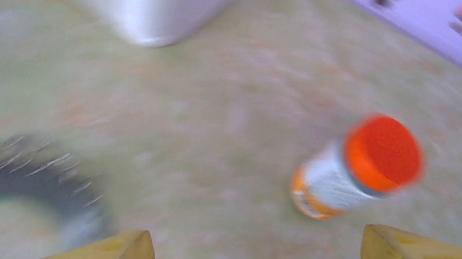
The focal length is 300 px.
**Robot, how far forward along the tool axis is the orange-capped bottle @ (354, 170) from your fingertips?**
Approx. 0.103 metres.

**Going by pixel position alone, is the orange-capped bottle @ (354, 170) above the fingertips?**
Yes.

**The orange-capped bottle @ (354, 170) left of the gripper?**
No.

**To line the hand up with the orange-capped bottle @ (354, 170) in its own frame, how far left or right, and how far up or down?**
0.068 metres right, 0.042 metres down.

